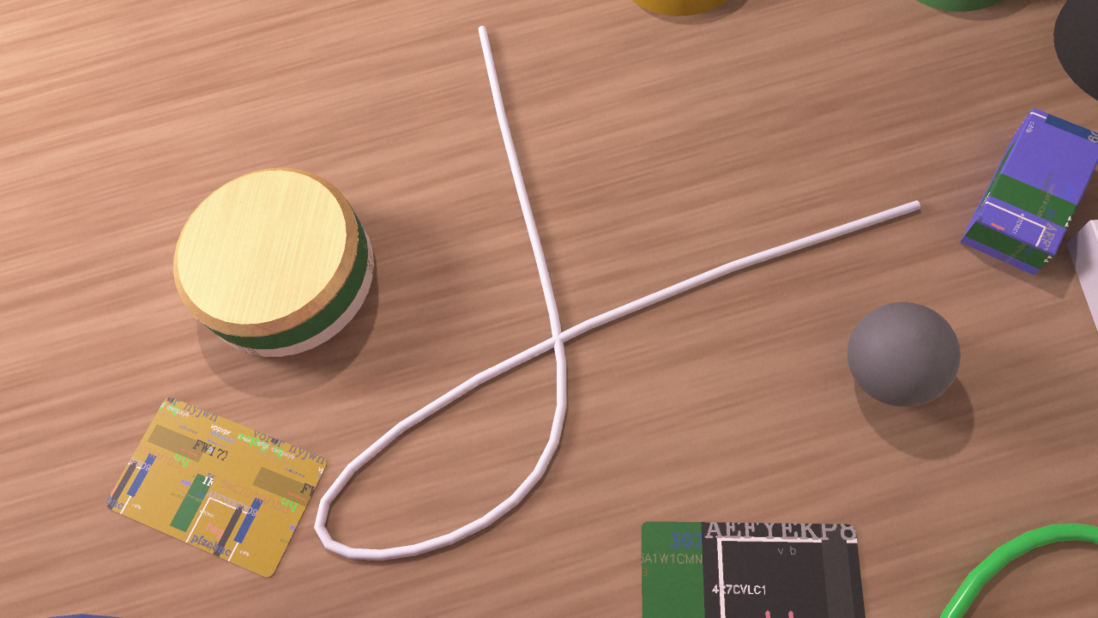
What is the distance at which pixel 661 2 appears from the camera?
448mm

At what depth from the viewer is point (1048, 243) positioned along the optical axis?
1.186ft

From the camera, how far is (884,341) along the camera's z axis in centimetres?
33.3

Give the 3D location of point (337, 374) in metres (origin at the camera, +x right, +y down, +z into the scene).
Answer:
(-0.097, 0.030, 0.391)

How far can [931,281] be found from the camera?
383 millimetres

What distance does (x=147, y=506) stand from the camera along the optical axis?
0.374 m

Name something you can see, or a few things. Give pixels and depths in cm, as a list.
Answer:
- box [1034, 192]: 37.1 cm

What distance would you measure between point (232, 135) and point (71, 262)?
102mm

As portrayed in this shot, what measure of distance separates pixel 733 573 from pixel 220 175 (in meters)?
0.315

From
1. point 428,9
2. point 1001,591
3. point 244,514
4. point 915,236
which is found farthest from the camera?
point 428,9

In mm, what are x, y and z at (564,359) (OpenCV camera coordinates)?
(7, 22, 380)

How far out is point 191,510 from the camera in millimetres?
371

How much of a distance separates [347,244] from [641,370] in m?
0.142

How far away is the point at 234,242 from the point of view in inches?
15.07

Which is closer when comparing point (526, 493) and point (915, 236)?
point (526, 493)

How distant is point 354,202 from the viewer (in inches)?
16.80

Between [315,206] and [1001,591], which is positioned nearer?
[1001,591]

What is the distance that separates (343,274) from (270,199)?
5.3 cm
